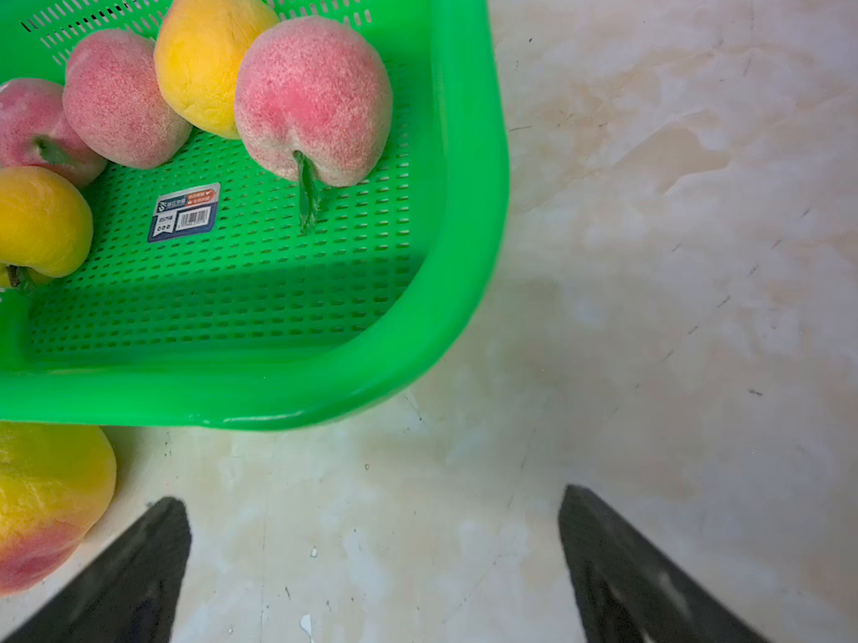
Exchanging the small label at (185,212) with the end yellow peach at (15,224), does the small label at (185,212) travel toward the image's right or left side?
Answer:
left
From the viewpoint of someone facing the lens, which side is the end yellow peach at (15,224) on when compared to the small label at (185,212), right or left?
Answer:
right
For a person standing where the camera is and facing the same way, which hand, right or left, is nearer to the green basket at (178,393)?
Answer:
left
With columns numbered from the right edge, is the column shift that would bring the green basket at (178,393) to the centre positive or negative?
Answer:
negative
